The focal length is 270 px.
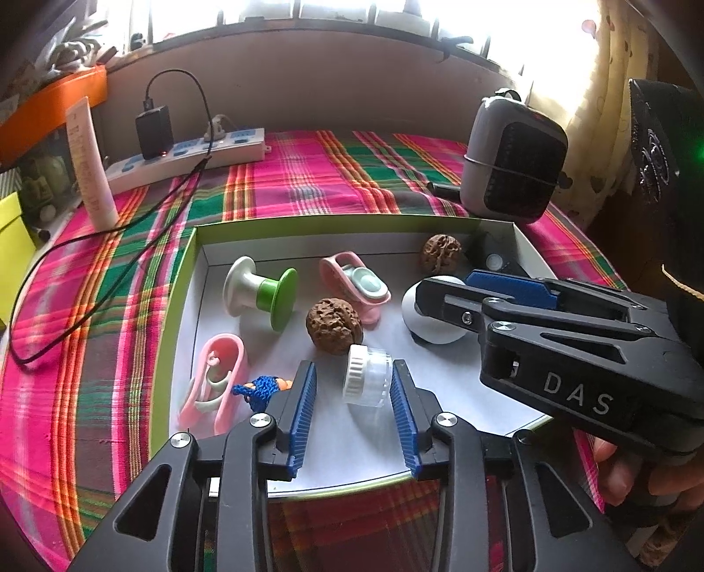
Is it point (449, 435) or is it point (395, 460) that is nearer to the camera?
point (449, 435)

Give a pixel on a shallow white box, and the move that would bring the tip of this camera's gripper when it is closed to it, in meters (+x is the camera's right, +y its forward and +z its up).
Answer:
[308,222], offset (-0.027, 0.031, 0.082)

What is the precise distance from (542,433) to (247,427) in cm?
15.9

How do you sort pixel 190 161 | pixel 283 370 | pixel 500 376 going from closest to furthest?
1. pixel 500 376
2. pixel 283 370
3. pixel 190 161

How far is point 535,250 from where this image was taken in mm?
172

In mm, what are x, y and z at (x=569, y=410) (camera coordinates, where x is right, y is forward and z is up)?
(54, 47, -28)

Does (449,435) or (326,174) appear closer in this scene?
(449,435)

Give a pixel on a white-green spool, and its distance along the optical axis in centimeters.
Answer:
(260, 297), 13.0 centimeters

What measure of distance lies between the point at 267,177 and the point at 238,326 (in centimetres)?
18.9

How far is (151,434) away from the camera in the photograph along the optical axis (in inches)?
2.74

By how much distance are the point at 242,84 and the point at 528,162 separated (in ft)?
1.511

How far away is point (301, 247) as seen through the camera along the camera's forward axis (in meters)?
0.174

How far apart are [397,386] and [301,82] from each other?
0.511 m

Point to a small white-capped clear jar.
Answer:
(368, 376)

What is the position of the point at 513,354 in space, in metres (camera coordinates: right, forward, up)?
(0.045, 0.064, -0.015)

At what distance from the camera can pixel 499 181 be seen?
0.213m

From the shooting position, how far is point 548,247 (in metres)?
0.249

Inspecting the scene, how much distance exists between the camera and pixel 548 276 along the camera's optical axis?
6.34 inches

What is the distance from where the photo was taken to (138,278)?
15.8 cm

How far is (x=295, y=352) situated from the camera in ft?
0.457
